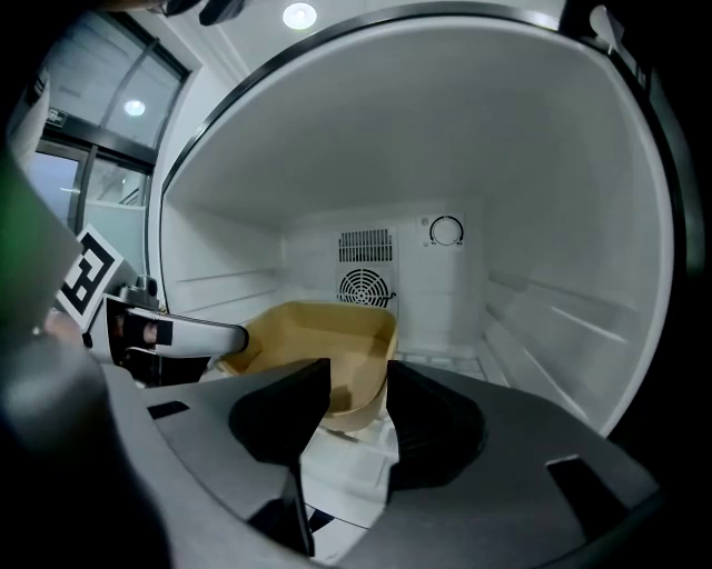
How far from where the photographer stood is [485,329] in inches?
6.99

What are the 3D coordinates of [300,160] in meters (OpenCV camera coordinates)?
(-0.048, -0.101, 0.120)

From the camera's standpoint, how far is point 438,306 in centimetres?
22.8

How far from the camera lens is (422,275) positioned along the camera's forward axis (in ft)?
0.760

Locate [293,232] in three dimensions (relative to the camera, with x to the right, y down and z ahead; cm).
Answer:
(-12.5, -9.1, 30.5)

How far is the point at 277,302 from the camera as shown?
0.316 meters

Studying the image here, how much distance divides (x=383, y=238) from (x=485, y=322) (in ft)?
0.597

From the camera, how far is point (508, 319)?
126 mm

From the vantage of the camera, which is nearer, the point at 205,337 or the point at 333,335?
the point at 205,337

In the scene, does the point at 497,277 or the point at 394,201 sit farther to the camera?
the point at 394,201

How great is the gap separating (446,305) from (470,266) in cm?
6.3

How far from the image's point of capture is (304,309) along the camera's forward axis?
0.599 ft

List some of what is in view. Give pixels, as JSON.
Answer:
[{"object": "mini fridge", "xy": [534, 201]}]

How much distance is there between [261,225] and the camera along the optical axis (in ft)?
0.890

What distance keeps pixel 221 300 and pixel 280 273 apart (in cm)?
12.9

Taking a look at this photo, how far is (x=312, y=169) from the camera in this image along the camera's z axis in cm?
13.6

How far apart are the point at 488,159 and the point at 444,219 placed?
11.2cm
